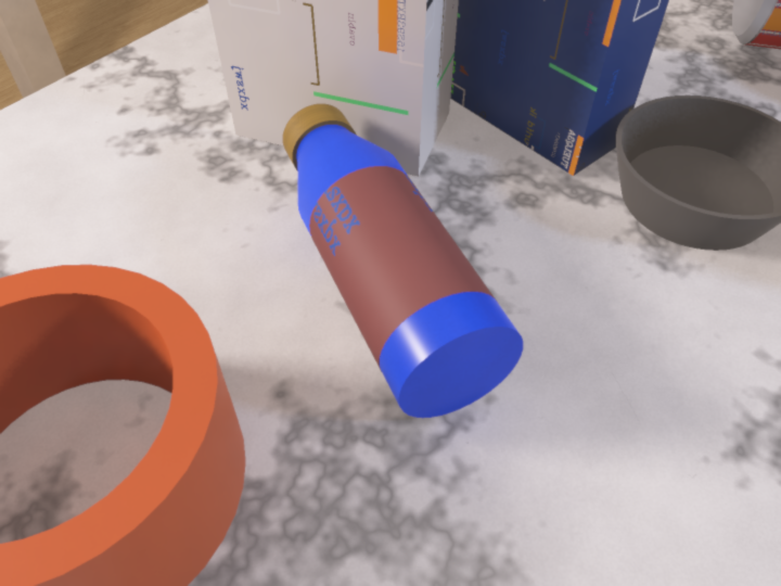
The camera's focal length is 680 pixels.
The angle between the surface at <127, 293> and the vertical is 90 degrees.
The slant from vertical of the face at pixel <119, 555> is 0 degrees.
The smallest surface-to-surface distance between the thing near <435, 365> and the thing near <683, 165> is 0.084 m.
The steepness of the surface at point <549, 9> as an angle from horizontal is 90 degrees.
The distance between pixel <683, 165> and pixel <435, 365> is 0.180 m.
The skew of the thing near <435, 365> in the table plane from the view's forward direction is 24 degrees.
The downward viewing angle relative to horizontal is 50 degrees.
